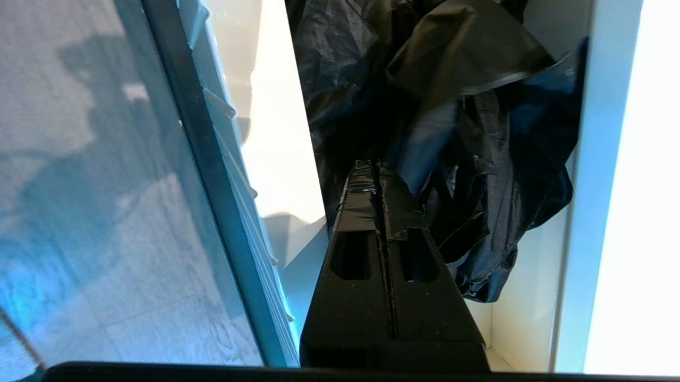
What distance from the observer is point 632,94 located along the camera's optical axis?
13.5 cm

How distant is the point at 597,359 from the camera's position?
0.622 feet

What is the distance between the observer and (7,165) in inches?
15.22

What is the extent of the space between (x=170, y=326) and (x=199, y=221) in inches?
7.06

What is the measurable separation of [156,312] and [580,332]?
1.752 feet

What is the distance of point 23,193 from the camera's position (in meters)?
0.40

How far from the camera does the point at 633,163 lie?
5.80 inches

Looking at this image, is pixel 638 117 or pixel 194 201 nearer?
pixel 638 117

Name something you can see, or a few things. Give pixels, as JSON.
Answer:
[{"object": "umbrella fabric", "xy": [478, 133]}]

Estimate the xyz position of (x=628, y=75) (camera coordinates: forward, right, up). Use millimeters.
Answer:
(133, 114, 46)

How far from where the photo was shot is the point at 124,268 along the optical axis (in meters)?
0.47

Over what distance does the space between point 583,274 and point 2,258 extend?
58.6 centimetres

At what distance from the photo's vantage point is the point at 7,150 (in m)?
0.38

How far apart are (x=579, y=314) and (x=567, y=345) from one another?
0.089 feet

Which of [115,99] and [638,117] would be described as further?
[115,99]

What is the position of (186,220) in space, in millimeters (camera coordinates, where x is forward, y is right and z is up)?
(485, -221, -41)

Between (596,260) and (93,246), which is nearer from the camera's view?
(596,260)

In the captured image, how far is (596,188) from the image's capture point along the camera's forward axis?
0.515 ft
